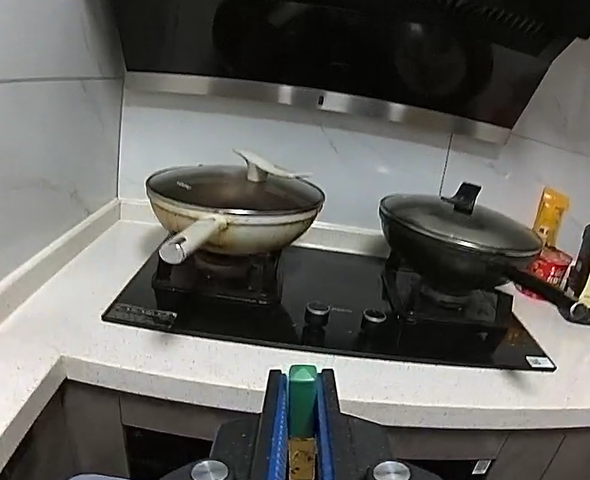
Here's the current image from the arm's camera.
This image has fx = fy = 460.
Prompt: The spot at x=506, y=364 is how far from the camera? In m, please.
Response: 0.686 meters.

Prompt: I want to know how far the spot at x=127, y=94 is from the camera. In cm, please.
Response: 102.0 centimeters.

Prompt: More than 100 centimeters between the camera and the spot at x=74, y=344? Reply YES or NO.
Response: NO.

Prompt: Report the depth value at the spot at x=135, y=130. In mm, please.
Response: 1052 millimeters.

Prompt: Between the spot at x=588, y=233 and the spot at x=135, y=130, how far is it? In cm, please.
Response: 106.1 centimeters.

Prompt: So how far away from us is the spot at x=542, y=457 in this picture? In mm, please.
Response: 638 millimeters.

